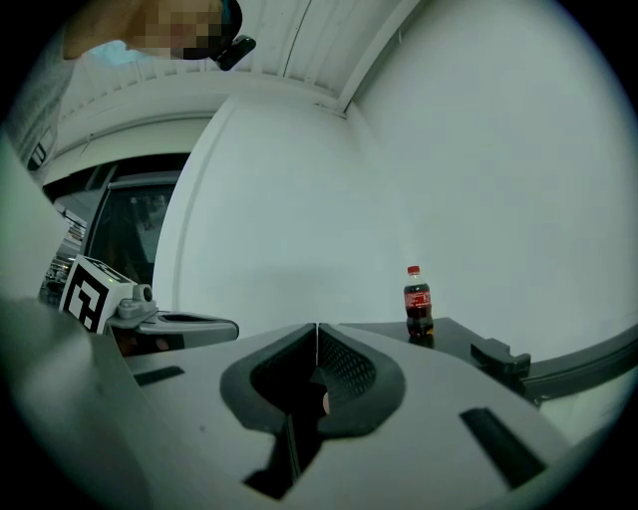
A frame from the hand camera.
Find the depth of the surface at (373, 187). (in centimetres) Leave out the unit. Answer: 84.6
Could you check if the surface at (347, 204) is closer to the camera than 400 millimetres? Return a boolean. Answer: false
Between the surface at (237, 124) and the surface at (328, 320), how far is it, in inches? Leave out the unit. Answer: 48.1
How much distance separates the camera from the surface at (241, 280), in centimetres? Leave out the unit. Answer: 51.0
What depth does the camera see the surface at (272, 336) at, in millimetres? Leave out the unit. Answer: 85
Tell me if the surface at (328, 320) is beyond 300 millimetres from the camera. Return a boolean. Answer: true
